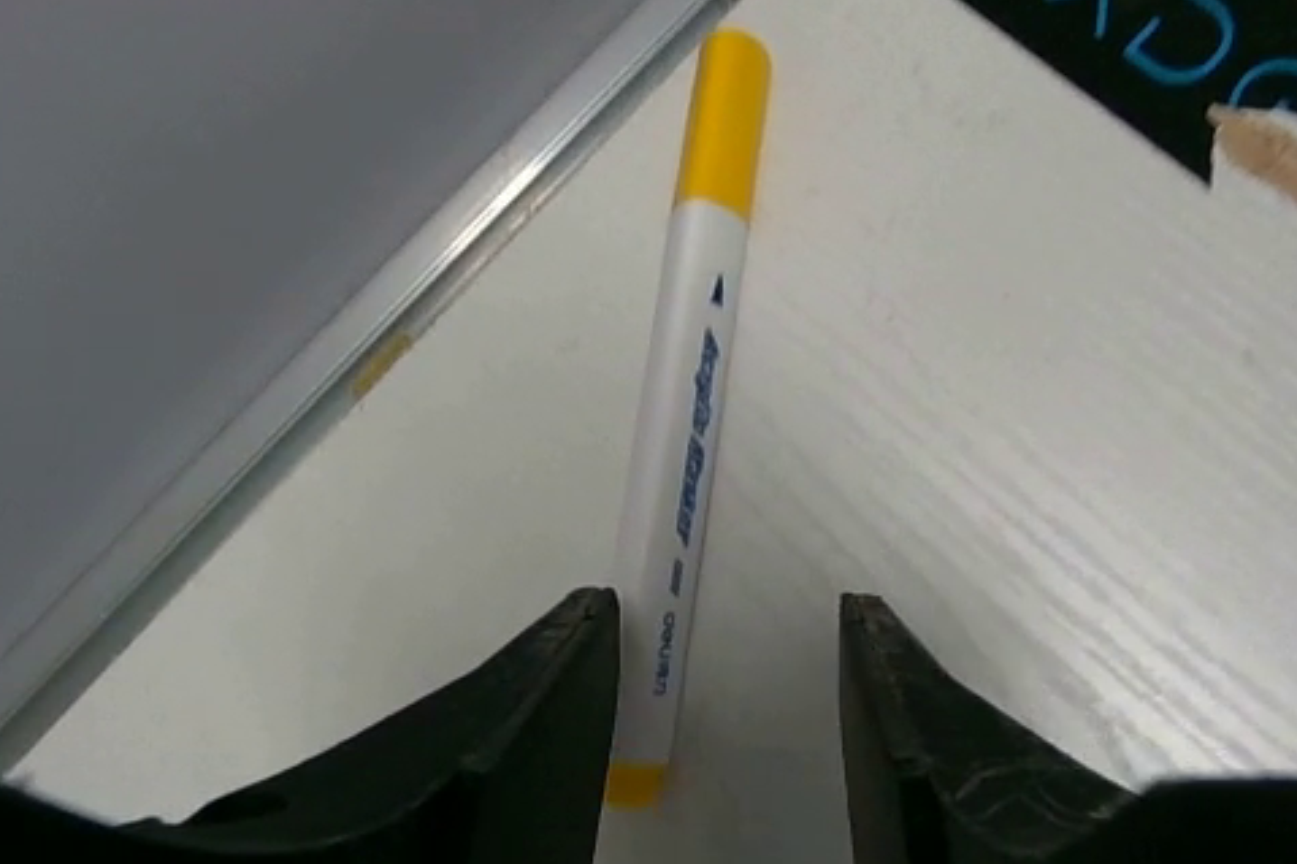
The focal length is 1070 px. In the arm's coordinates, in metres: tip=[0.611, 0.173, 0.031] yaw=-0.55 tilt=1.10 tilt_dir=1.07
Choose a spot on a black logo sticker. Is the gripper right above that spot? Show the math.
Black logo sticker: at (1284, 109)
Going straight down, the gripper lands at: (737, 626)
Error right in the image ≈ 0.087 m
Error up in the image ≈ 0.080 m
Image right, in the arm's axes = (cos(yaw), sin(yaw)) = (cos(-0.55), sin(-0.55)) = (0.853, -0.523)
Image up, in the arm's axes = (-sin(yaw), cos(yaw)) = (0.523, 0.853)
Move = error right × image right + error up × image up = 0.087 × (0.853, -0.523) + 0.080 × (0.523, 0.853) = (0.116, 0.023) m
Target = tip + move = (0.611, 0.173) + (0.116, 0.023) = (0.727, 0.196) m
Length of the move = √(0.116² + 0.023²) = 0.118 m
Lined up (within 0.02 m)? 0.118 ≥ 0.02, so no
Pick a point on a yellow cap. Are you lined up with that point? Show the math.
Yellow cap: at (724, 123)
Going straight down, the gripper lands at: (737, 626)
Error right in the image ≈ -0.002 m
Error up in the image ≈ 0.081 m
Image right, in the arm's axes = (cos(yaw), sin(yaw)) = (cos(-0.55), sin(-0.55)) = (0.853, -0.523)
Image up, in the arm's axes = (-sin(yaw), cos(yaw)) = (0.523, 0.853)
Move = error right × image right + error up × image up = -0.002 × (0.853, -0.523) + 0.081 × (0.523, 0.853) = (0.041, 0.070) m
Target = tip + move = (0.611, 0.173) + (0.041, 0.070) = (0.652, 0.243) m
Length of the move = √(0.041² + 0.070²) = 0.081 m
Lined up (within 0.02 m)? 0.081 ≥ 0.02, so no
